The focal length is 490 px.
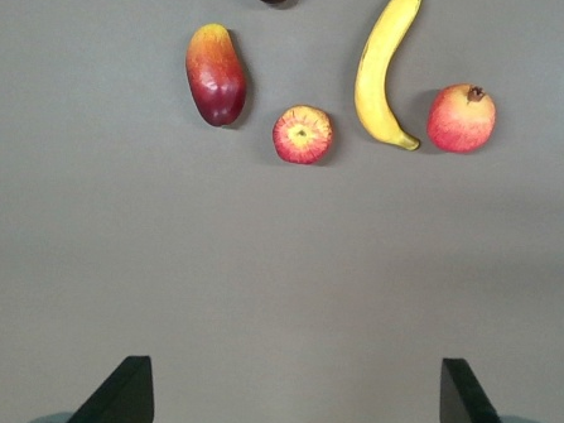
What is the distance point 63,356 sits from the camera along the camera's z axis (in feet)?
2.43

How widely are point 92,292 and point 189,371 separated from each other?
0.580 ft

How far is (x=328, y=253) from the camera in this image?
64.9 cm

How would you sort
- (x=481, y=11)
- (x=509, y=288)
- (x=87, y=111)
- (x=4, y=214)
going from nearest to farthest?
(x=481, y=11)
(x=509, y=288)
(x=87, y=111)
(x=4, y=214)

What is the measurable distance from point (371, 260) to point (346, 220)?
0.06 metres

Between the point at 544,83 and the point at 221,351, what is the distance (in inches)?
21.74

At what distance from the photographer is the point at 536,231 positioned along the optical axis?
0.60m

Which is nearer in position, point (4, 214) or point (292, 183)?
point (292, 183)

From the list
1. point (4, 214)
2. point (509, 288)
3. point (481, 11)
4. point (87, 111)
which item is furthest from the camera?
point (4, 214)

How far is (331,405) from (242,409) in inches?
4.98

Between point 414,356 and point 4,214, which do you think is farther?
point 4,214

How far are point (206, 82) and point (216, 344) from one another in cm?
35.6

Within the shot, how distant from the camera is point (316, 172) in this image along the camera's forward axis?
634 millimetres

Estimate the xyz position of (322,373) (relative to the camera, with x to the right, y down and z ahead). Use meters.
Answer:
(0.057, 0.223, 0.679)

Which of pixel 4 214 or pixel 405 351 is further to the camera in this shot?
pixel 4 214

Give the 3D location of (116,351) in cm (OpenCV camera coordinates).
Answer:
(-23.4, 20.0, 72.5)

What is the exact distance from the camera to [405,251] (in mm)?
631

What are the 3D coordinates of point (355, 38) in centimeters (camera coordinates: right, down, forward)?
(9.1, -21.5, 59.7)

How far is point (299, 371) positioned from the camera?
0.68 metres

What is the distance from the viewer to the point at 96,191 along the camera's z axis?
68.8 cm

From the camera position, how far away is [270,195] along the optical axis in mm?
649

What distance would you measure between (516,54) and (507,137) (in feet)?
0.33

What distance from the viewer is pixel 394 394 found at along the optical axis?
66.6 centimetres
